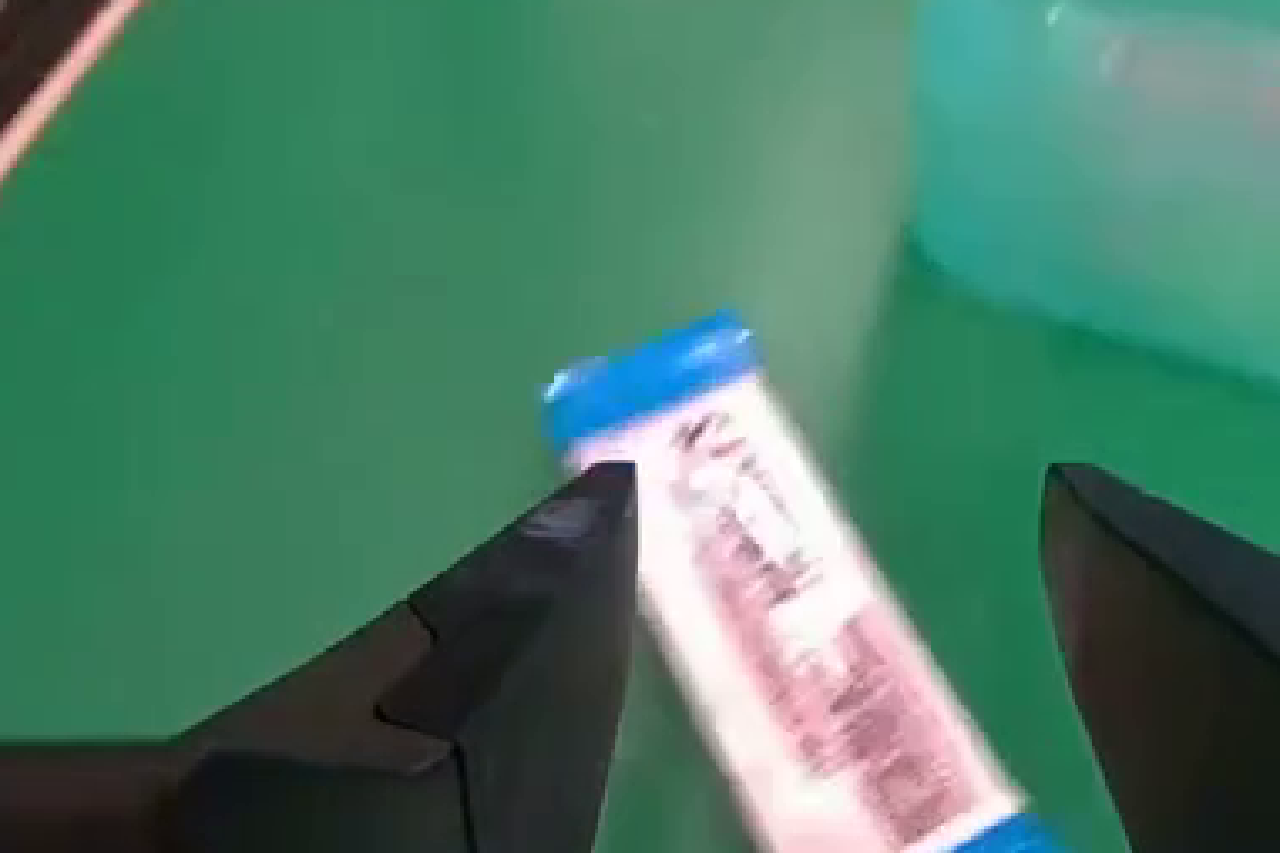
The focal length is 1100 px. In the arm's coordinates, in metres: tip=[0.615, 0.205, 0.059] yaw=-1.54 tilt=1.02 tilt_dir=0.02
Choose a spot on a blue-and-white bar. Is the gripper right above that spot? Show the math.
Blue-and-white bar: pixel (787, 619)
Going straight down, the gripper lands at: (844, 665)
Error right in the image: about -0.007 m
Error up in the image: about 0.006 m
Image right, in the arm's axes = (cos(yaw), sin(yaw)) = (cos(-1.54), sin(-1.54)) = (0.031, -1.000)
Image up, in the arm's axes = (-sin(yaw), cos(yaw)) = (1.000, 0.031)
Move = error right * image right + error up * image up = -0.007 * (0.031, -1.000) + 0.006 * (1.000, 0.031) = (0.006, 0.007) m
New position = tip + move = (0.615, 0.205) + (0.006, 0.007) = (0.621, 0.212) m
Distance to move = sqrt(0.006^2 + 0.007^2) = 0.009 m
Lined up (within 0.02 m)? 0.009 < 0.02, so yes
